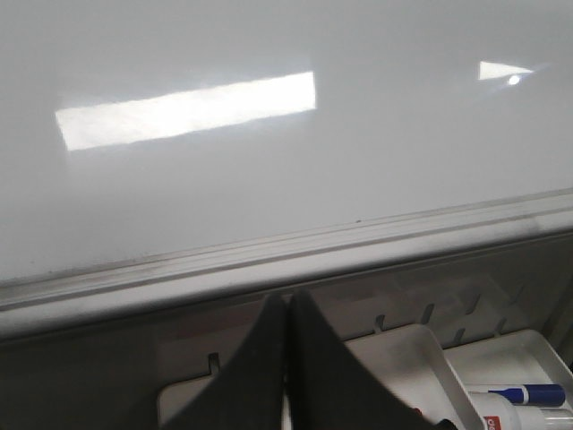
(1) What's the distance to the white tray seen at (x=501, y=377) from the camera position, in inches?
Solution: 15
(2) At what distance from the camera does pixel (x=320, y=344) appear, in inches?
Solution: 3
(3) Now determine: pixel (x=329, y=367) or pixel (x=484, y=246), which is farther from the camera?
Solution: pixel (x=484, y=246)
